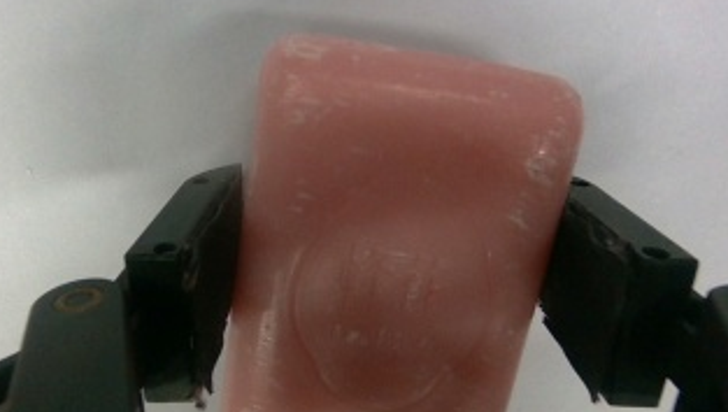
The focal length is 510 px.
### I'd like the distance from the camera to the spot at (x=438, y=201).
The spot at (x=438, y=201) sits about 2.9 in away.

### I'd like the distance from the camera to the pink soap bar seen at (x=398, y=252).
The pink soap bar seen at (x=398, y=252) sits about 2.9 in away.

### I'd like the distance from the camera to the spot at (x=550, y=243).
The spot at (x=550, y=243) sits about 3.1 in away.

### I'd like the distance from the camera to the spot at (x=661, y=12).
The spot at (x=661, y=12) sits about 4.1 in away.

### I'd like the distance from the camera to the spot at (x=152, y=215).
The spot at (x=152, y=215) sits about 4.2 in away.

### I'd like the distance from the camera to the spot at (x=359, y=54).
The spot at (x=359, y=54) sits about 2.9 in away.

